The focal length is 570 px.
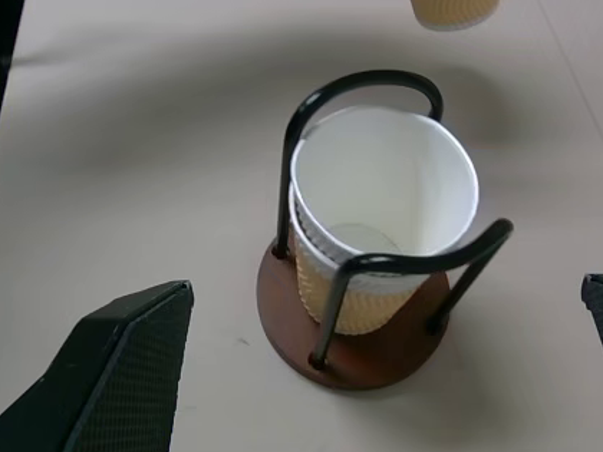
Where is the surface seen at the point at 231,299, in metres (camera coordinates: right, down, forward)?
(-0.036, 0.038, 0.298)

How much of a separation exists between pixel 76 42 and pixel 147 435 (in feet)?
1.20

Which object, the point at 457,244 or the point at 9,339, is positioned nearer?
the point at 457,244

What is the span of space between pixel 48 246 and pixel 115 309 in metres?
0.24

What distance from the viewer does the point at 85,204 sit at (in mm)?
321

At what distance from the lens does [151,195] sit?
0.33m

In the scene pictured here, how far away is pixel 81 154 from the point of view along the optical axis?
33.9 centimetres

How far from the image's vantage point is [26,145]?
34.0cm

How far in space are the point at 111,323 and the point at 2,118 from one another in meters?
0.32

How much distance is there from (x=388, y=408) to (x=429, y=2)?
229 millimetres

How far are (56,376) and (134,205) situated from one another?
0.26 meters

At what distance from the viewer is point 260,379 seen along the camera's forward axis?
0.909 feet

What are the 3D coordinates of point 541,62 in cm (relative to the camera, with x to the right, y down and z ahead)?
(18.3, -12.4, 41.9)

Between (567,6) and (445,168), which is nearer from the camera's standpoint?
(445,168)

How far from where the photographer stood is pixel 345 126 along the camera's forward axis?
0.23 meters

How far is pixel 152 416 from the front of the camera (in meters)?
0.08

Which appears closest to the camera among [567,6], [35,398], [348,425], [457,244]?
[35,398]

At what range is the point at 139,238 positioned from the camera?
313 mm

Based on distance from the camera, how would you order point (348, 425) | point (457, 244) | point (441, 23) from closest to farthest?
point (457, 244) < point (348, 425) < point (441, 23)

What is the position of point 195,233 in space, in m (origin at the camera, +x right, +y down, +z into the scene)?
(-0.058, 0.004, 0.317)

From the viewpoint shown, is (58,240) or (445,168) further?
(58,240)

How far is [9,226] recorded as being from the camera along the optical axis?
0.31 metres
